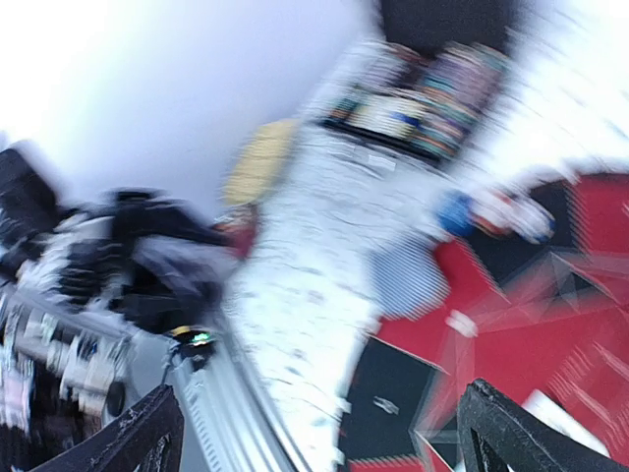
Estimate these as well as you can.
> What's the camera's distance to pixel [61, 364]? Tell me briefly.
About 102.0cm from the camera.
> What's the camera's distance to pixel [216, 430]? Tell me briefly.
About 43.3cm from the camera.
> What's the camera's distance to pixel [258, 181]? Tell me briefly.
About 60.5cm from the camera.
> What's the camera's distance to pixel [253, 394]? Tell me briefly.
About 42.2cm from the camera.
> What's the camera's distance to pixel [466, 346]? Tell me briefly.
About 27.6cm from the camera.
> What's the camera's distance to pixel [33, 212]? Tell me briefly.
About 19.5cm from the camera.
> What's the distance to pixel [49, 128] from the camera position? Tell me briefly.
It's 49.1cm away.
